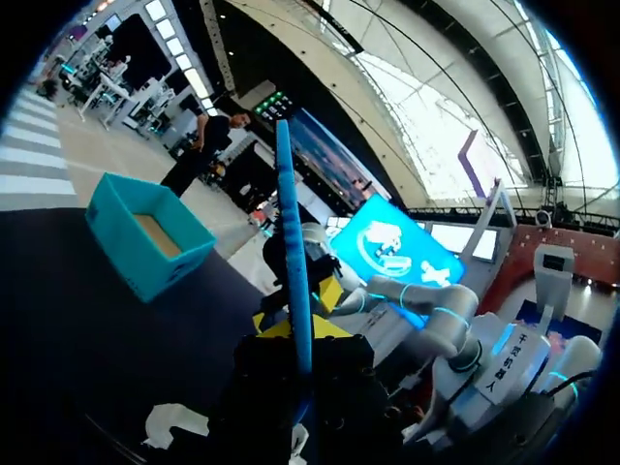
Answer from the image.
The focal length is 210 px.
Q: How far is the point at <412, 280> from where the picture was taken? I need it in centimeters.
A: 142.1
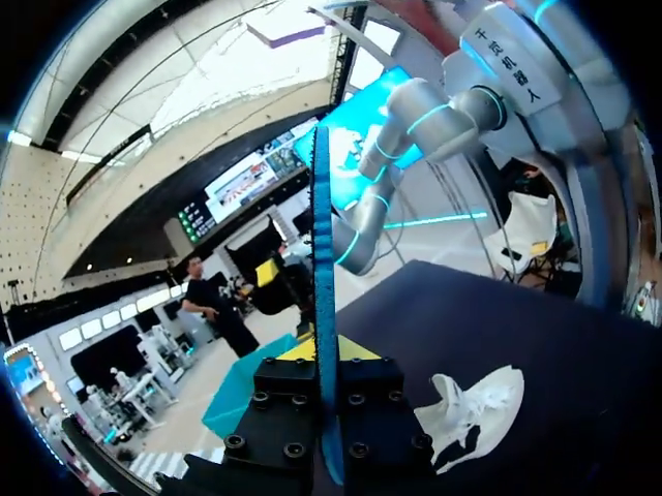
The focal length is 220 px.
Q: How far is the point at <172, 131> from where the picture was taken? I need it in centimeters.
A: 355.6
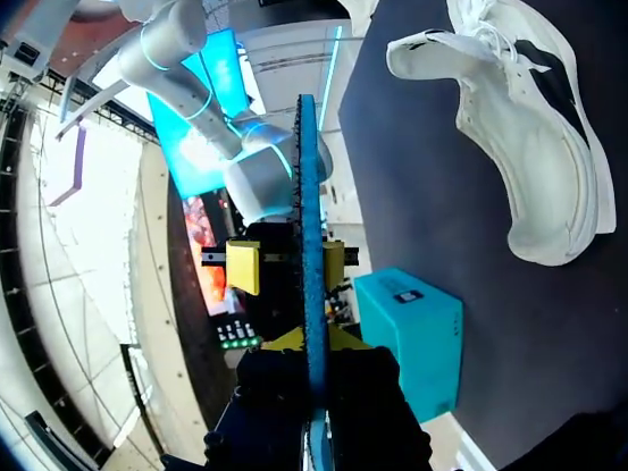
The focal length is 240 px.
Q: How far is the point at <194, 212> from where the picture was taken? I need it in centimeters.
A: 589.5
